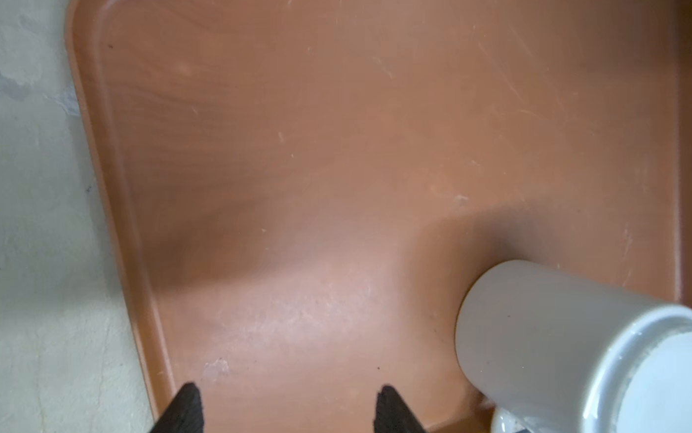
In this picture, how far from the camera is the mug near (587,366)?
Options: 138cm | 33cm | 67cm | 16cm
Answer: 16cm
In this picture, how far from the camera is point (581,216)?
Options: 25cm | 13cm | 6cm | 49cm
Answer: 25cm
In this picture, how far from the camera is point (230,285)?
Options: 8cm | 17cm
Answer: 17cm
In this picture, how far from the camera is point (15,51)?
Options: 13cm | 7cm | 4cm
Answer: 13cm
